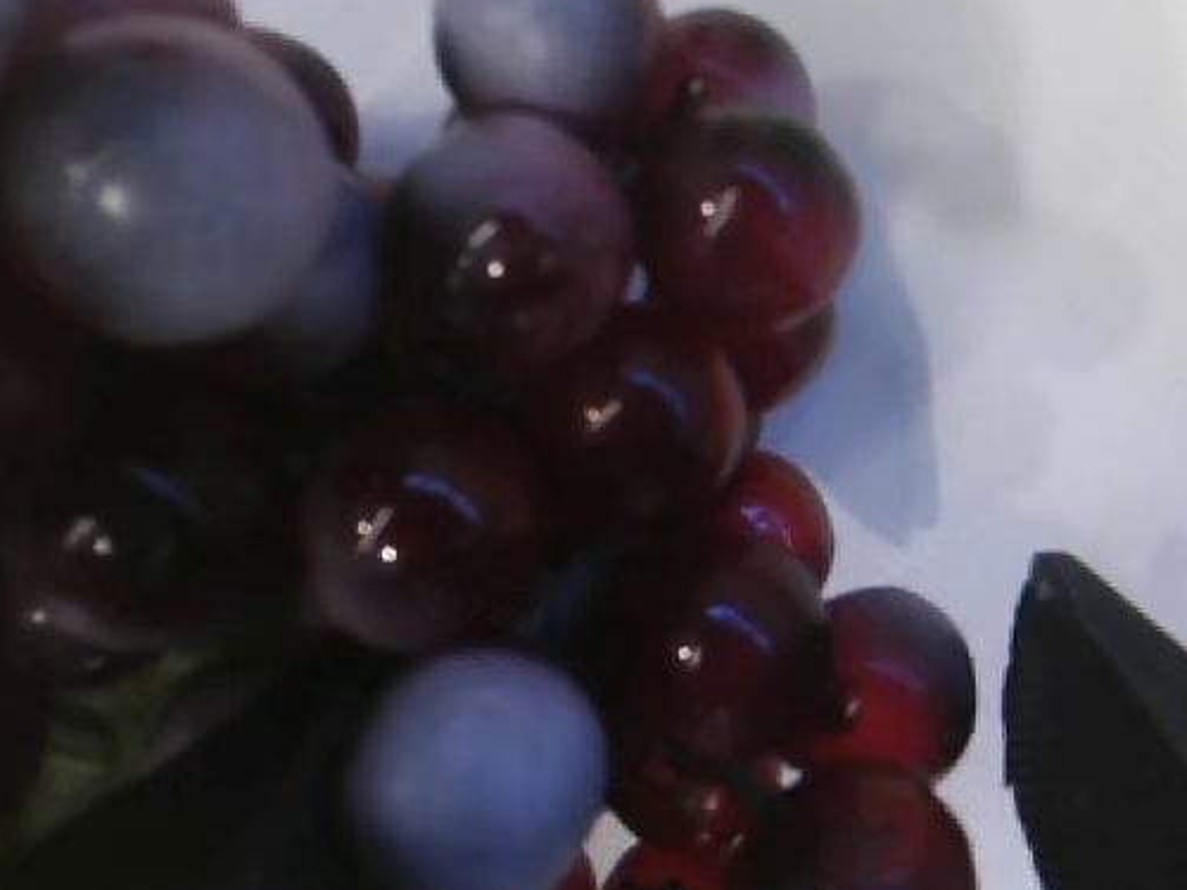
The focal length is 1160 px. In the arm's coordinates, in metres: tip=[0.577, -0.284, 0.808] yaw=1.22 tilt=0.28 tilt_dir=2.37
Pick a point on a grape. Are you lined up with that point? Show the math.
Grape: pixel (478, 777)
Where the gripper would land: (731, 590)
Gap right in the image ≈ -0.022 m
Gap up in the image ≈ 0.006 m (measured in the arm's xy plane; from this camera angle, the point appears below the landing spot)
Image right, in the arm's axes = (cos(yaw), sin(yaw)) = (cos(1.22), sin(1.22)) = (0.344, 0.939)
Image up, in the arm's axes = (-sin(yaw), cos(yaw)) = (-0.939, 0.344)
Move = gap right × image right + gap up × image up = -0.022 × (0.344, 0.939) + 0.006 × (-0.939, 0.344) = (-0.013, -0.019) m
Target = tip + move = (0.577, -0.284) + (-0.013, -0.019) = (0.564, -0.303) m
Distance to move = √((-0.013)² + (-0.019)²) = 0.023 m
Lined up (within 0.02 m)? 0.023 ≥ 0.02, so no
